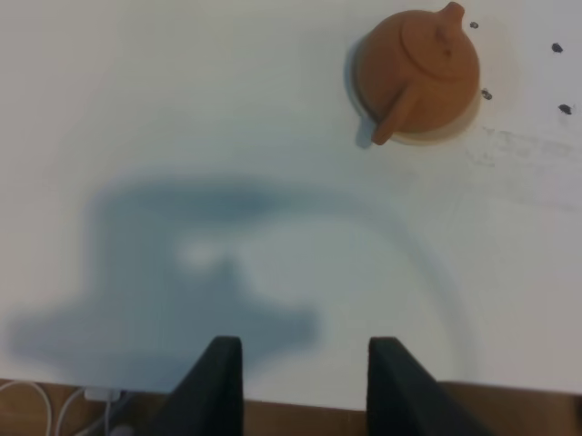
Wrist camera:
I'd like to know the distance between pixel <576, 138> and pixel <547, 58>. Answer in meters. Format: JSON

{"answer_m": 0.076}

depth from camera for pixel <353, 385>
Answer in meters. Format: JSON

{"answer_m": 0.359}

What is the Euclidean distance between pixel <62, 229> and pixel <569, 28>? Answer in meters. Format: JSON

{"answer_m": 0.449}

Which sits in front relative to the camera, pixel <224, 32> or pixel <62, 229>? Format: JSON

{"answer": "pixel <62, 229>"}

Of pixel <547, 58> and pixel <181, 232>, is the latter farther from the camera? Format: JSON

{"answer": false}

